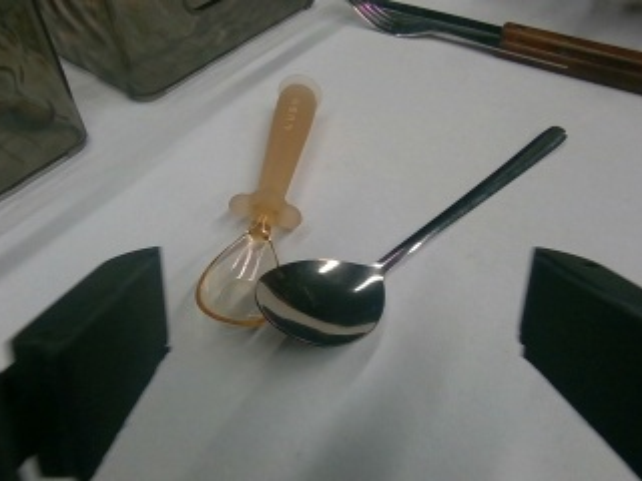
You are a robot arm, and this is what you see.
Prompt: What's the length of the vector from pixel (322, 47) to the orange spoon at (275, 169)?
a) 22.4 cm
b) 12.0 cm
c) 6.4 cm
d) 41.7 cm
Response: b)

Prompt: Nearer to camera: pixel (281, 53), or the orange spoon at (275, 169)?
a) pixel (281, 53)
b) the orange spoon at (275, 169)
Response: b)

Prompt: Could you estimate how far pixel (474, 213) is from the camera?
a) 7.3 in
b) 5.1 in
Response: a)

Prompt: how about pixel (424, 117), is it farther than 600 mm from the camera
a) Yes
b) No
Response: b)

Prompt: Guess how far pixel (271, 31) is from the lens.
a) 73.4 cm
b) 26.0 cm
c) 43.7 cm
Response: b)

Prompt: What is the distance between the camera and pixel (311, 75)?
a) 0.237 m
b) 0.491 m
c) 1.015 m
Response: a)

